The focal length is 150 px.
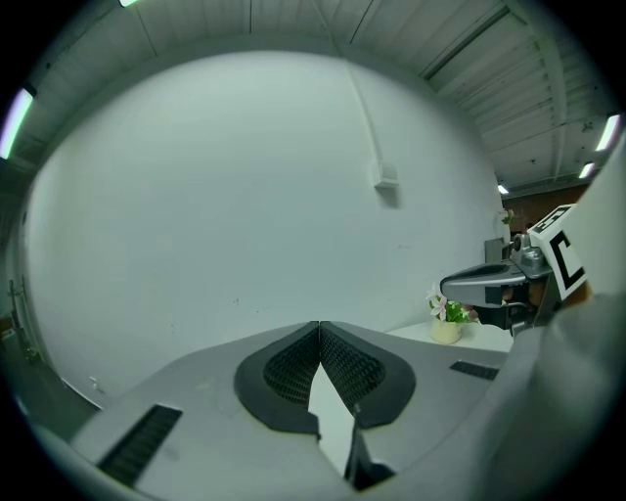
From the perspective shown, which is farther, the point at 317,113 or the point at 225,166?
the point at 317,113

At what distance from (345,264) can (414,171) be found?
0.517 m

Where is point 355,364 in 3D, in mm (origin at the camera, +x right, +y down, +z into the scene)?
(21, 59, 64)

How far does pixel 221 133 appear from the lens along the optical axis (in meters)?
0.363

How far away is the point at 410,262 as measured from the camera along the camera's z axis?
0.505 m

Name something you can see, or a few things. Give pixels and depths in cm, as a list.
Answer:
- bare pale wall (225, 196): 37.1 cm

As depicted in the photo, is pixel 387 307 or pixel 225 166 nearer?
pixel 225 166

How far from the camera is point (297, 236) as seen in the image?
1.363ft

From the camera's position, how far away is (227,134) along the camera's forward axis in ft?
1.206

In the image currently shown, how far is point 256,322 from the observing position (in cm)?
38.5

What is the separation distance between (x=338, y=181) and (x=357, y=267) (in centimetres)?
28.2

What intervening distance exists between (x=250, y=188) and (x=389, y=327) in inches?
26.18

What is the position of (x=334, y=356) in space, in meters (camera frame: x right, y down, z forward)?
(0.012, 0.069, 0.082)

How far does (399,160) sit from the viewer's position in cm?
50.7

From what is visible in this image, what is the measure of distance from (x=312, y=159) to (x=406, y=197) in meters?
0.384

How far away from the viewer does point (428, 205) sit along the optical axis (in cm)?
53.8

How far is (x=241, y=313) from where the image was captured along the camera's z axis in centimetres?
37.6
